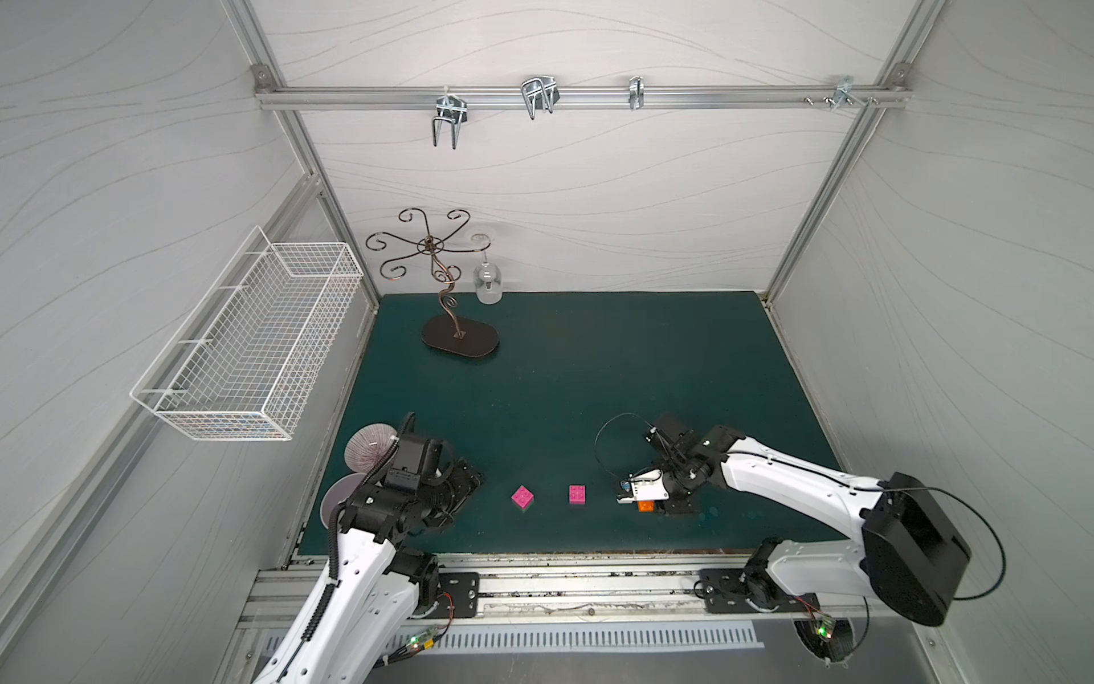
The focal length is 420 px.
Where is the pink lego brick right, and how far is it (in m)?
(576, 493), 0.851 m
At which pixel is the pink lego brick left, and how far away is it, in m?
(523, 497), 0.828 m
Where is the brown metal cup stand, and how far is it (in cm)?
(450, 334), 111.6 cm
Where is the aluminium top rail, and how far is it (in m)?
(266, 98), 0.788 m
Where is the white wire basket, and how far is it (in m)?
(245, 364), 0.692 m
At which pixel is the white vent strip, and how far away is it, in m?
(446, 638), 0.712 m
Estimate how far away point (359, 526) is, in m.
0.516
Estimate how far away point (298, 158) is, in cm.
91.0
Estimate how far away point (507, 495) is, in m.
0.832
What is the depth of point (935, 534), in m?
0.454
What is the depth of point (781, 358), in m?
1.111
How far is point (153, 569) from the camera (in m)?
0.574
